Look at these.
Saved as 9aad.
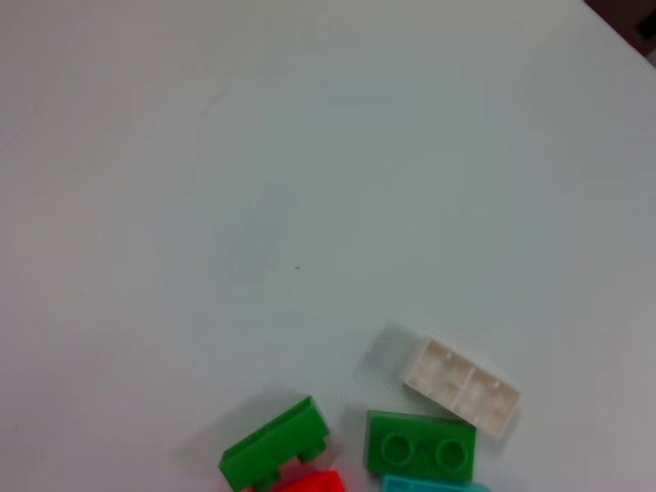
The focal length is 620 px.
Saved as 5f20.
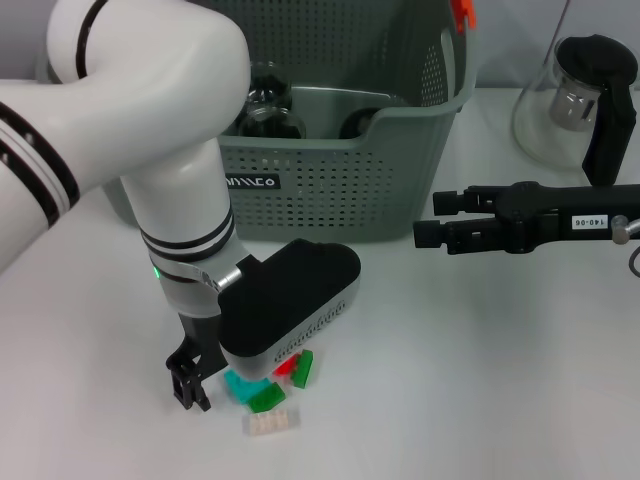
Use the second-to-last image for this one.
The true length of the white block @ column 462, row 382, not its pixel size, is 0.032 meters.
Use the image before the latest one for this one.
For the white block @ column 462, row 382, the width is 0.015 meters.
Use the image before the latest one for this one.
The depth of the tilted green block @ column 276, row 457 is 0.175 meters.
